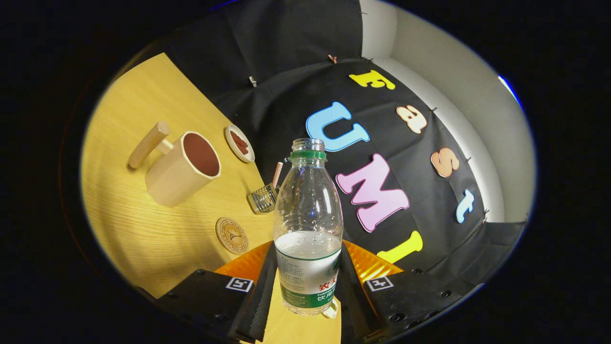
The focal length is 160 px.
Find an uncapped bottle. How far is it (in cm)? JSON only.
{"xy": [308, 224], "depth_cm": 11.4}
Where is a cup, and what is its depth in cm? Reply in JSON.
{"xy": [184, 167], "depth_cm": 13.5}
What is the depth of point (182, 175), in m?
0.14
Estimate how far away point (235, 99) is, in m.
0.91
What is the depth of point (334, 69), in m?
0.96
